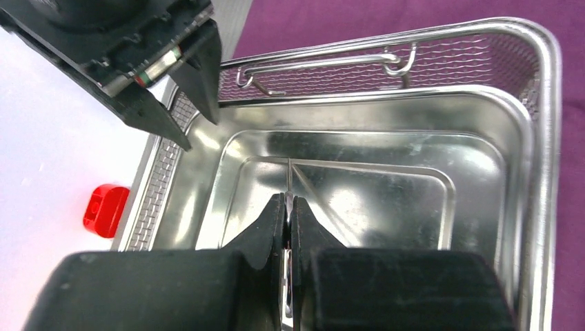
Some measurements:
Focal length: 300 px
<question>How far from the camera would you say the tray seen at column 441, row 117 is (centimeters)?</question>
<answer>17.0 cm</answer>
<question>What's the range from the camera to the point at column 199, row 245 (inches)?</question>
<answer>10.4 in</answer>
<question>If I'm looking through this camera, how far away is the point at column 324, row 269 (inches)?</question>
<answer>1.3 in</answer>
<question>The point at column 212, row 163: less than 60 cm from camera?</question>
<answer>yes</answer>
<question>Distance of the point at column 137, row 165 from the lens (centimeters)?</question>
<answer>40.1 cm</answer>
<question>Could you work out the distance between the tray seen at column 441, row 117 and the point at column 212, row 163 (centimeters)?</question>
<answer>19.0 cm</answer>
